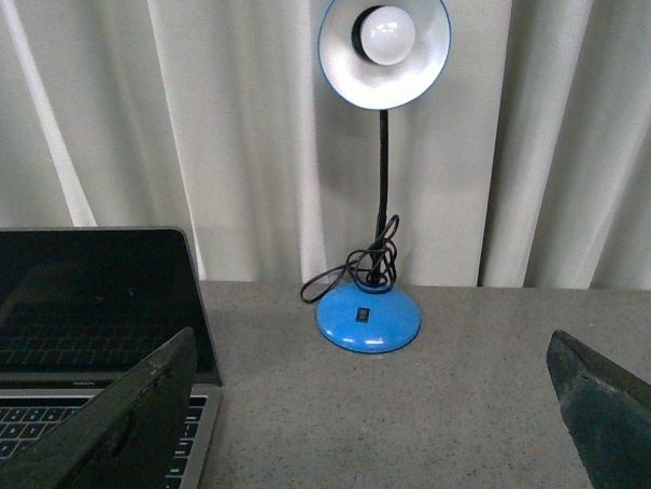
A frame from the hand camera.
[request] How far do you reckon the spot at (38, 215) is from the spot at (108, 410) in centimetres? Round it. Use a full sentence.
[reply] In the real scene, the spot at (38, 215) and the spot at (108, 410) are separated by 72 centimetres, point to point.
[request] Which is closer: the spot at (294, 228), the spot at (174, 469)? Use a full sentence.
[reply] Of the two, the spot at (294, 228) and the spot at (174, 469), the one nearest the camera is the spot at (174, 469).
[request] Work out how far the spot at (341, 11) is from the camera's viewpoint. Answer in centimetres. Round it. Use a full sentence.
[reply] The z-distance from the camera to the spot at (341, 11) is 37 centimetres.
